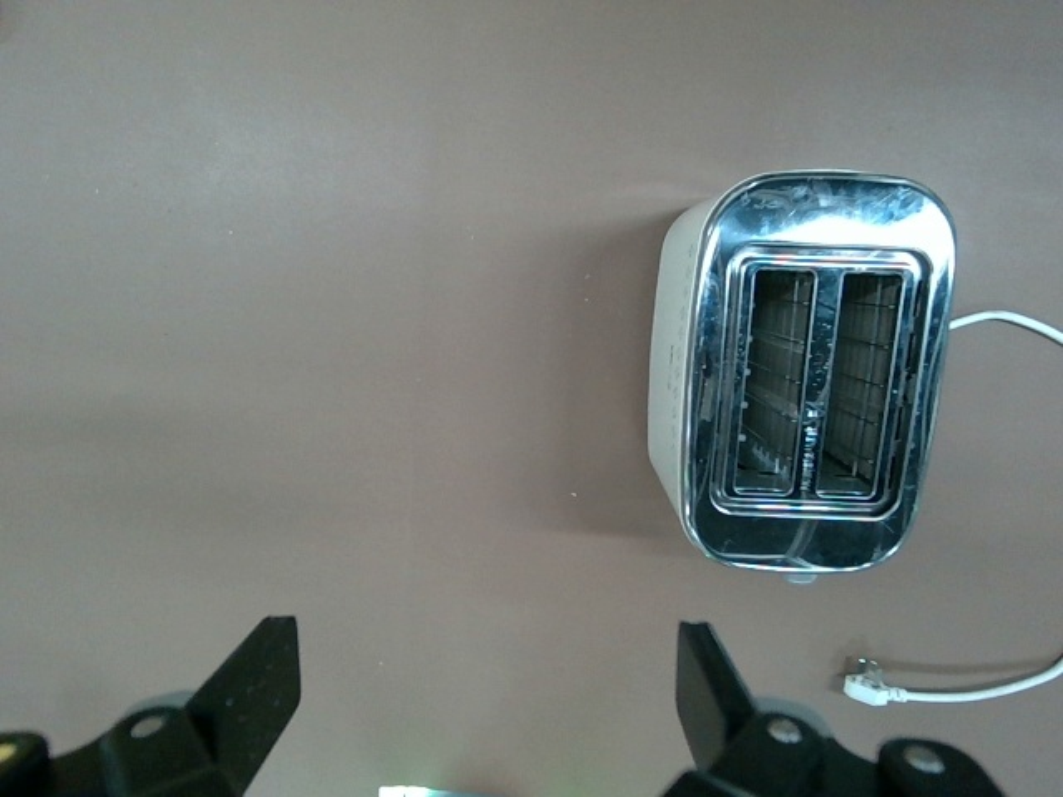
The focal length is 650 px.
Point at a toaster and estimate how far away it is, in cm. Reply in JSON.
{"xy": [803, 308], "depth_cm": 39.6}
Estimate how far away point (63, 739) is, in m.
0.66
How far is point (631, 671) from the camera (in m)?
0.62
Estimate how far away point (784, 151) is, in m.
0.53
